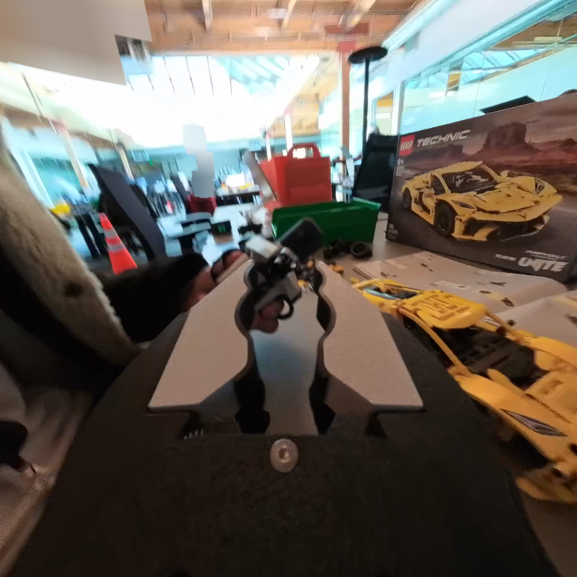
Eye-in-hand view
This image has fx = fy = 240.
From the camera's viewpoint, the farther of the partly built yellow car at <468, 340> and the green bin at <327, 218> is the green bin.
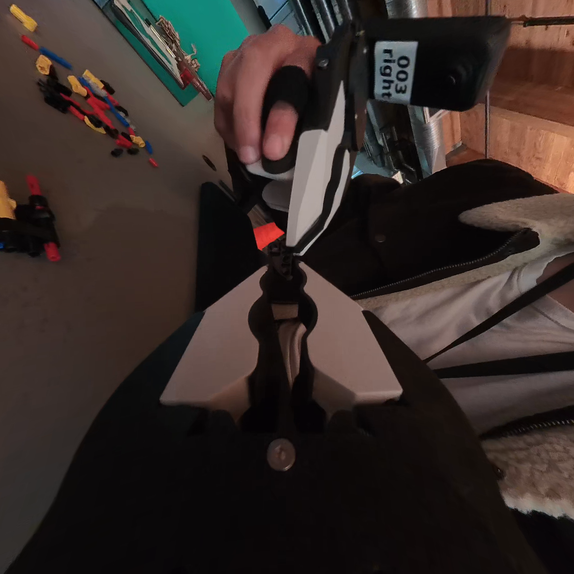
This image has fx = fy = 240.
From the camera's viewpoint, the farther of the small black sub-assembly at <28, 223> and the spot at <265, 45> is the spot at <265, 45>.
